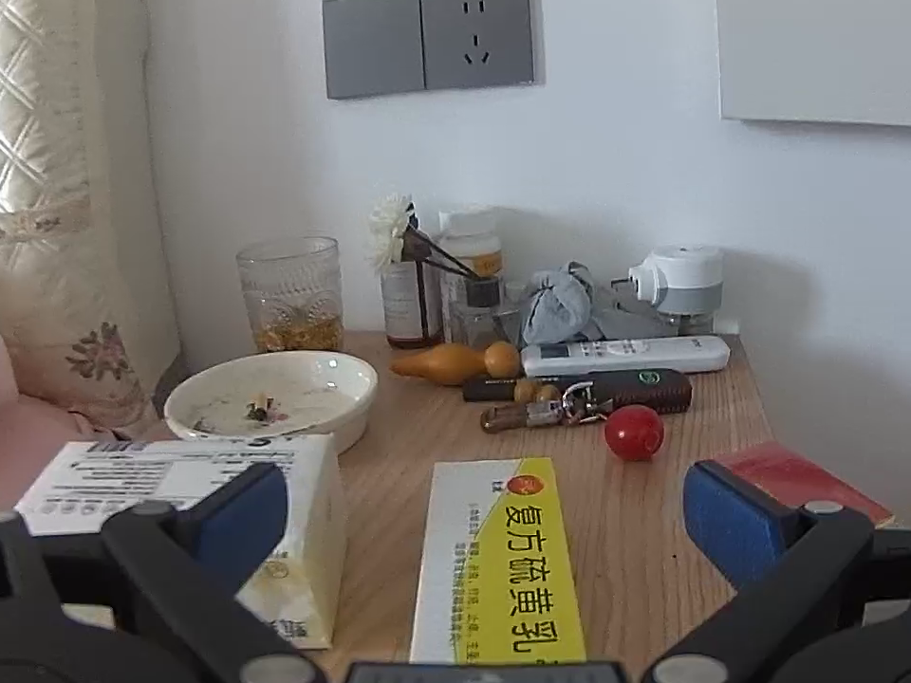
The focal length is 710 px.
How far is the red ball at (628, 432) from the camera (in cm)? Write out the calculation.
Actual span: about 3.1 cm
Edge pixels: (604, 432), (664, 432)
Span in the image = 664 - 604 = 60 px
Depth = focal length * actual span / span in the image = 710 * 3.1 / 60 = 36.7 cm
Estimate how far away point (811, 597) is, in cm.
6.7
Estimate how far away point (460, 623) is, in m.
0.196
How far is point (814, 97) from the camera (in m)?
0.448
